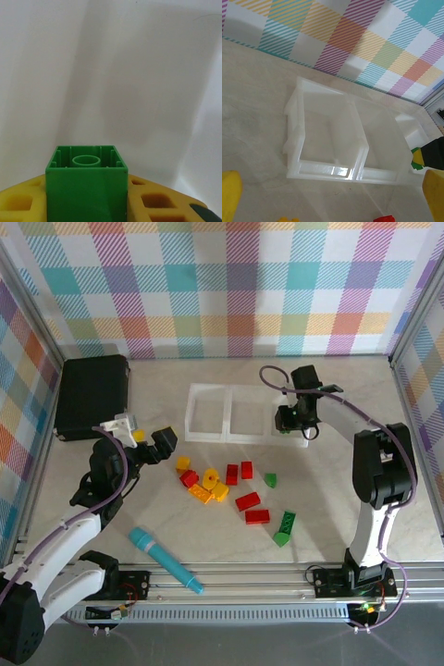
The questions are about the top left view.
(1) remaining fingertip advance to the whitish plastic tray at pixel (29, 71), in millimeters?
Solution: 88 mm
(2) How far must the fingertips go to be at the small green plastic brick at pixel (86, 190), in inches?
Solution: 1.0 in
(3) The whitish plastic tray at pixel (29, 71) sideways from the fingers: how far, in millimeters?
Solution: left by 48 mm
